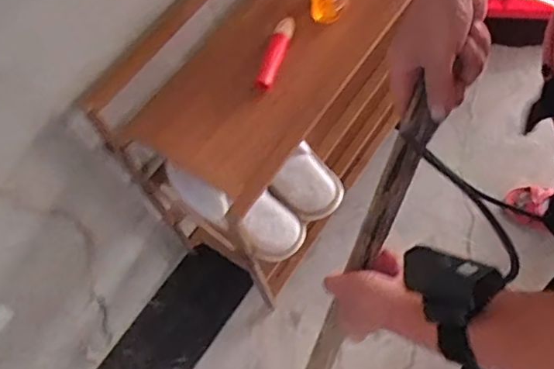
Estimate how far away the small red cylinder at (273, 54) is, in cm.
83.5
